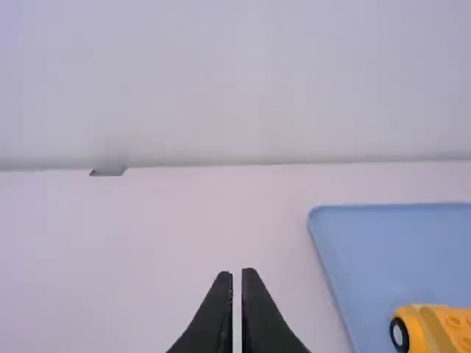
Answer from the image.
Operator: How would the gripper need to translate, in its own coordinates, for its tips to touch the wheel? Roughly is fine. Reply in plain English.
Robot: Estimate: 149 mm right, 169 mm down and 108 mm forward.
